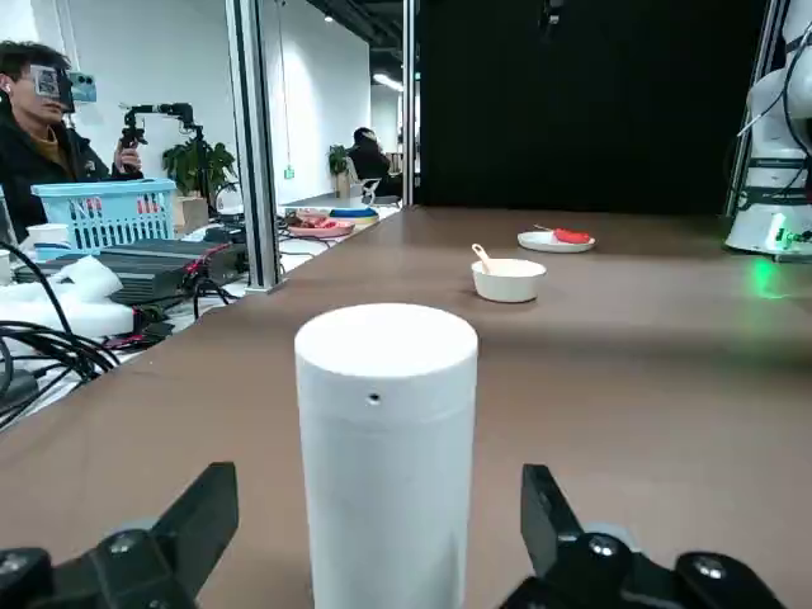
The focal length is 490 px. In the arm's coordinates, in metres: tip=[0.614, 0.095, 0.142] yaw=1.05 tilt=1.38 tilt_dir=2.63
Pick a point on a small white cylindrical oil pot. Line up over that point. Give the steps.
Small white cylindrical oil pot: pixel (387, 458)
Going straight down, the gripper lands at: (382, 471)
Offset right in the image: about 0.003 m
Offset up in the image: about -0.011 m, ignoring height (the point only appears above the landing spot because of the viewpoint)
Image right, in the arm's axes = (cos(yaw), sin(yaw)) = (cos(1.05), sin(1.05)) = (0.498, 0.867)
Image up, in the arm's axes = (-sin(yaw), cos(yaw)) = (-0.867, 0.498)
Move = offset right * image right + offset up * image up = 0.003 * (0.498, 0.867) + (-0.011) * (-0.867, 0.498) = (0.011, -0.003) m
New position = tip + move = (0.614, 0.095) + (0.011, -0.003) = (0.625, 0.092) m
Length of the move = sqrt(0.011^2 + (-0.003)^2) = 0.011 m
Lined up before moving (within 0.02 m)? 0.011 < 0.02, so yes
